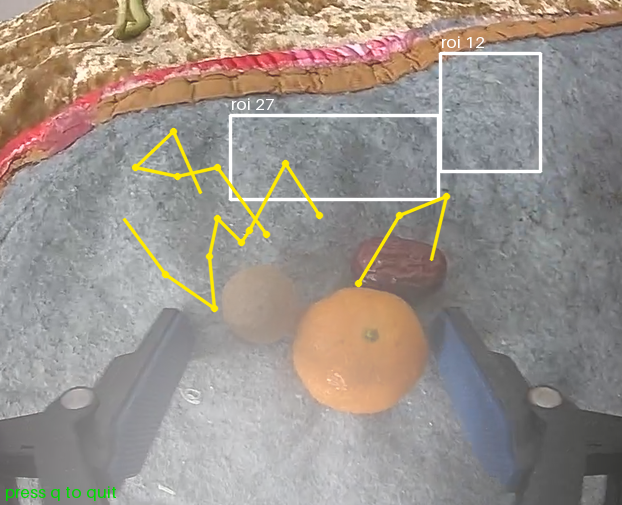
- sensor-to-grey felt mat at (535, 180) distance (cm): 13
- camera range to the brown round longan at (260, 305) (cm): 11
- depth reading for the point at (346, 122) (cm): 14
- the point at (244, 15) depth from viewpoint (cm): 17
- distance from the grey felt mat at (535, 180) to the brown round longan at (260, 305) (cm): 10
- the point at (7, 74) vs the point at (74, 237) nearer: point at (74, 237)
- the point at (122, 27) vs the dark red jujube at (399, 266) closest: dark red jujube at (399, 266)
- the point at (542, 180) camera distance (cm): 13
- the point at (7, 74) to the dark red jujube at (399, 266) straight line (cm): 22
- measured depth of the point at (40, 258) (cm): 12
